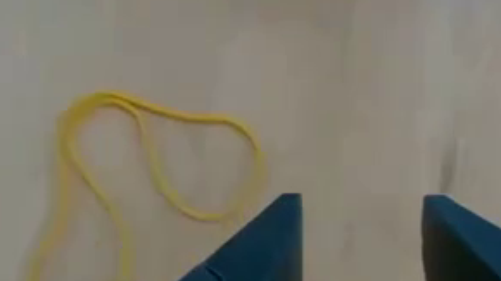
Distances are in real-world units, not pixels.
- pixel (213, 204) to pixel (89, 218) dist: 4.3 centimetres
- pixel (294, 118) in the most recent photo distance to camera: 22.0 centimetres
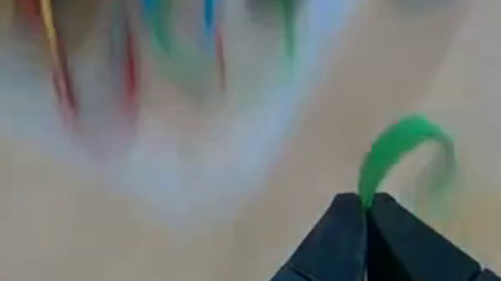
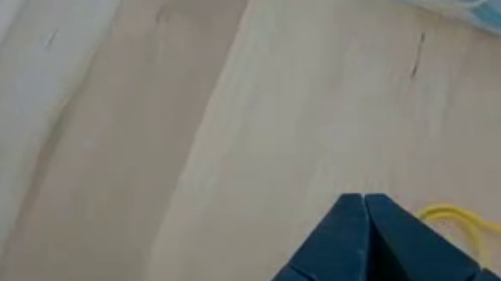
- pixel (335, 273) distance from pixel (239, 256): 14.0 centimetres
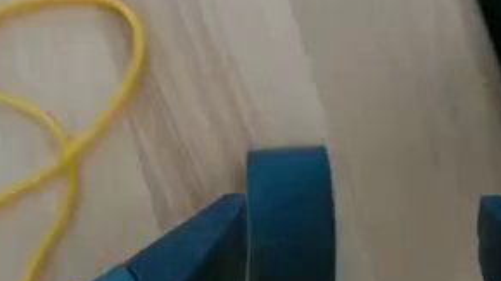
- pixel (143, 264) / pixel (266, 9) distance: 8.5 centimetres
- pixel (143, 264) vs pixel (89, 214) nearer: Pixel (143, 264)
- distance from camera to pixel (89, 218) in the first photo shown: 20.0 centimetres
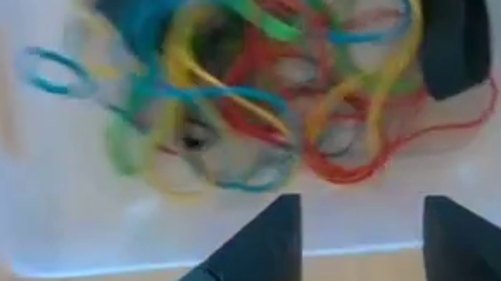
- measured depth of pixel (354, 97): 22.9 centimetres
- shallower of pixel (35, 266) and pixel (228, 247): Pixel (228, 247)
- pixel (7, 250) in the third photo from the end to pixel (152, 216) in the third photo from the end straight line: 5.1 centimetres
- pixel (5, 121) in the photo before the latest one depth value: 13.8 centimetres
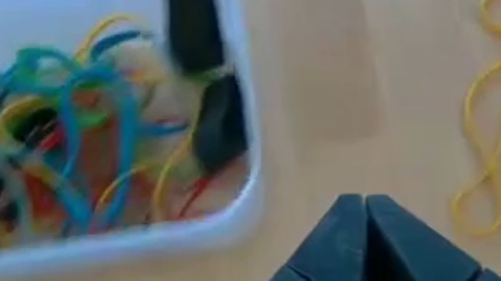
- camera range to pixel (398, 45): 29.2 centimetres
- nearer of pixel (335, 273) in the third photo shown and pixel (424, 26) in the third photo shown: Pixel (335, 273) in the third photo shown
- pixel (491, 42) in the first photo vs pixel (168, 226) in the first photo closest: Pixel (168, 226) in the first photo
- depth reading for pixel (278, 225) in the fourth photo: 12.0 centimetres
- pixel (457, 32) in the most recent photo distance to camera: 28.9 centimetres
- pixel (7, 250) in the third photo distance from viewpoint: 20.5 centimetres
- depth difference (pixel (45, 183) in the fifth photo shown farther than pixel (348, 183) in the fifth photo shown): 5.1 centimetres
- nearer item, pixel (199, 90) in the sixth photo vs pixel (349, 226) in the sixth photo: Pixel (349, 226) in the sixth photo
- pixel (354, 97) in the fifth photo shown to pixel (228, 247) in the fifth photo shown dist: 15.7 centimetres
